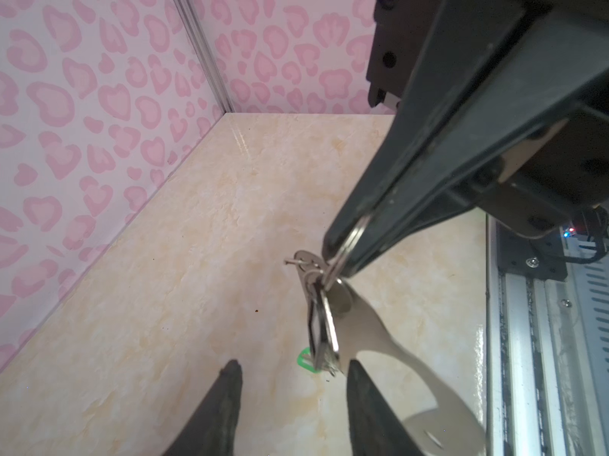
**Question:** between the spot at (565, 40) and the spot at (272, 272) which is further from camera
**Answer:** The spot at (272, 272), by depth.

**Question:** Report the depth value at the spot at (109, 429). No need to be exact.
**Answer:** About 13 inches from the camera.

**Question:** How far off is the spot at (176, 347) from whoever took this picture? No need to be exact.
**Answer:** 15 inches, roughly.

